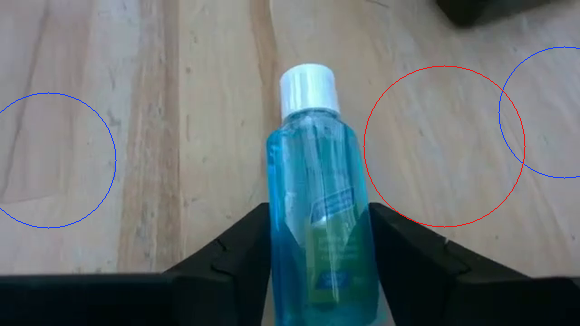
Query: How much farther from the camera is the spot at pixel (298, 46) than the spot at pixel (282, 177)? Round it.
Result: Estimated 0.02 m.
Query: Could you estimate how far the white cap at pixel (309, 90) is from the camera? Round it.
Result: The white cap at pixel (309, 90) sits about 0.10 m away.
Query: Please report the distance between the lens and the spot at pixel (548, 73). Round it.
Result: About 0.11 m.
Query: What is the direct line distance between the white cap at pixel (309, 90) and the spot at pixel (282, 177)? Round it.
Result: Best guess: 0.03 m.
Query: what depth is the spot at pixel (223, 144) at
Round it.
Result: Around 0.10 m.
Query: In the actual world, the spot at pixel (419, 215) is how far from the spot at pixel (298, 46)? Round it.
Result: It's about 0.08 m.
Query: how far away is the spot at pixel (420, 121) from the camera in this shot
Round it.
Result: 0.10 m or so.
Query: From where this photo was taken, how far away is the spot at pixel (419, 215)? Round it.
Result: I'd estimate 0.10 m.
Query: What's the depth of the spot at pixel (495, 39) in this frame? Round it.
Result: 0.11 m from the camera.
